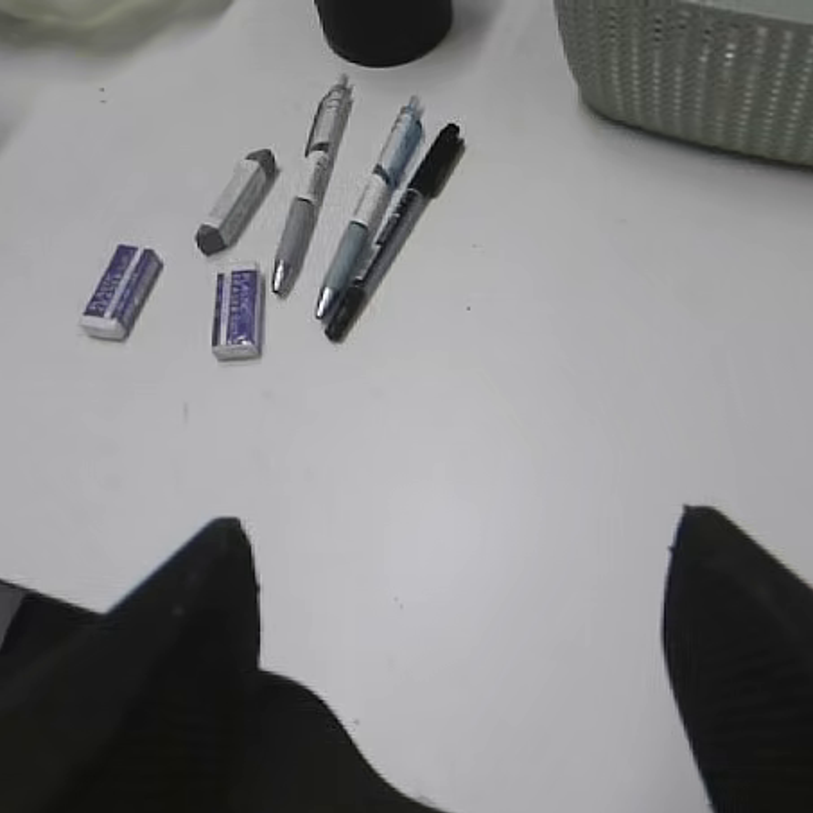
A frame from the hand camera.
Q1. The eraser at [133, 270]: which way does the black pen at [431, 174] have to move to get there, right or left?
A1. left

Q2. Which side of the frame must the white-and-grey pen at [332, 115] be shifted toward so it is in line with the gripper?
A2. right

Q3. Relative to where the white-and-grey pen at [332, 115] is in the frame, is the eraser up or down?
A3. down

